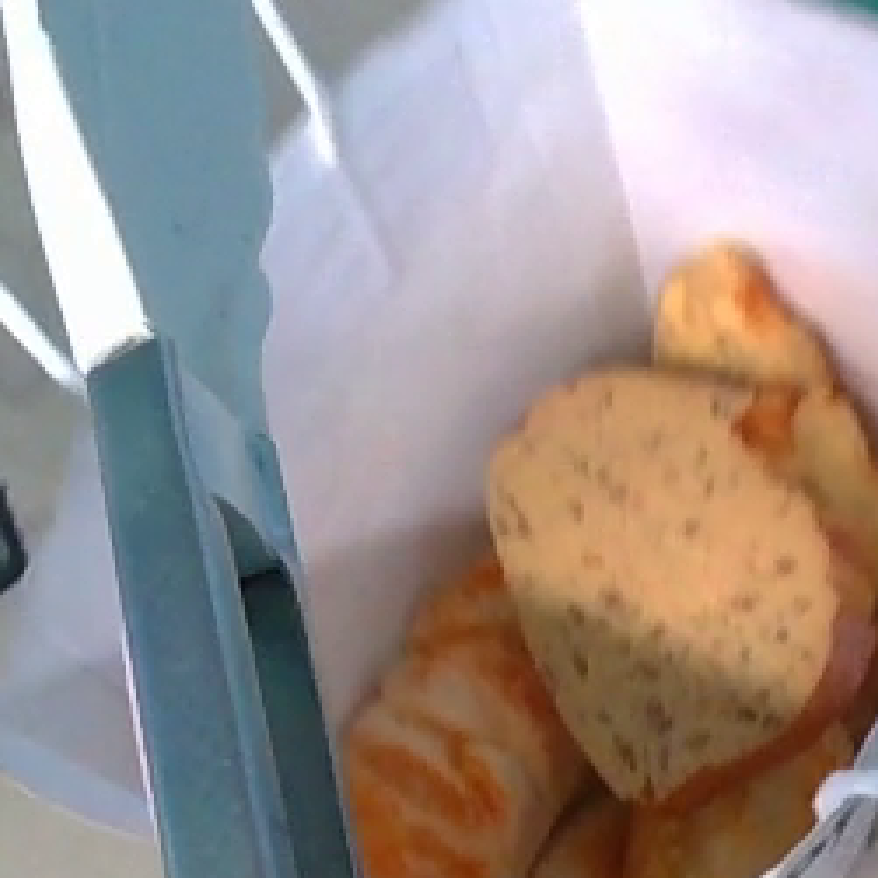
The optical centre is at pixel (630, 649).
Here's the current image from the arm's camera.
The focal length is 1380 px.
how far is the bread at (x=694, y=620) from the camera along each axis (x right, y down, z forward)? give three numbers in meters.
Answer: [0.016, -0.007, 0.340]
